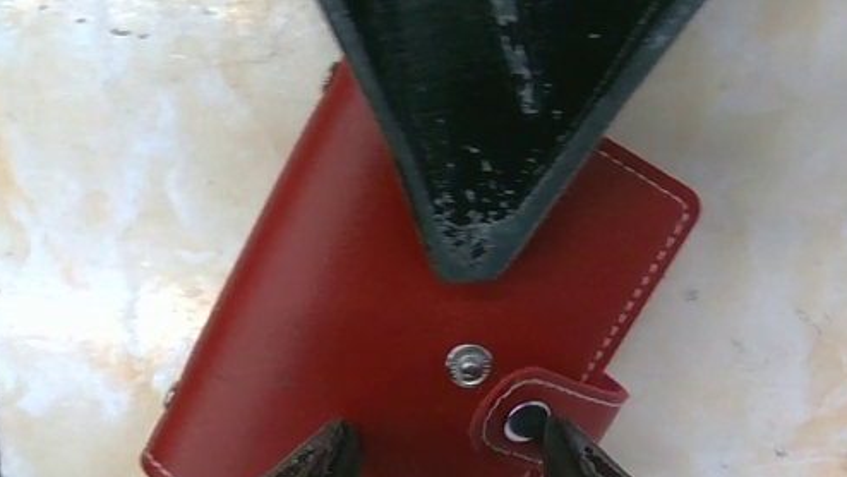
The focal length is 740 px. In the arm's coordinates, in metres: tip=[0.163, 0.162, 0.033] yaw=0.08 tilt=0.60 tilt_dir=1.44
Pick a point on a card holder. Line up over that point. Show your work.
Card holder: at (335, 330)
Spot straight below the gripper: (450, 431)
Gap right in the picture ≈ -0.022 m
Gap up in the picture ≈ 0.020 m
Picture right, in the arm's axes = (cos(yaw), sin(yaw)) = (cos(0.08), sin(0.08)) = (0.997, 0.080)
Picture up, in the arm's axes = (-sin(yaw), cos(yaw)) = (-0.080, 0.997)
Move = gap right × picture right + gap up × picture up = -0.022 × (0.997, 0.080) + 0.020 × (-0.080, 0.997) = (-0.024, 0.018) m
Goal = tip + move = (0.163, 0.162) + (-0.024, 0.018) = (0.139, 0.180) m
Length of the move = √((-0.024)² + 0.018²) = 0.030 m
Lined up to begin with (within 0.02 m)? 0.030 ≥ 0.02, so no
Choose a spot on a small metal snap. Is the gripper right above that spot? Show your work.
Small metal snap: at (467, 361)
Spot straight below the gripper: (450, 431)
Gap right in the picture ≈ 0.003 m
Gap up in the picture ≈ 0.015 m
Picture right, in the arm's axes = (cos(yaw), sin(yaw)) = (cos(0.08), sin(0.08)) = (0.997, 0.080)
Picture up, in the arm's axes = (-sin(yaw), cos(yaw)) = (-0.080, 0.997)
Move = gap right × picture right + gap up × picture up = 0.003 × (0.997, 0.080) + 0.015 × (-0.080, 0.997) = (0.002, 0.015) m
Goal = tip + move = (0.163, 0.162) + (0.002, 0.015) = (0.165, 0.177) m
Length of the move = √(0.002² + 0.015²) = 0.015 m
Lined up (within 0.02 m)? 0.015 < 0.02, so yes
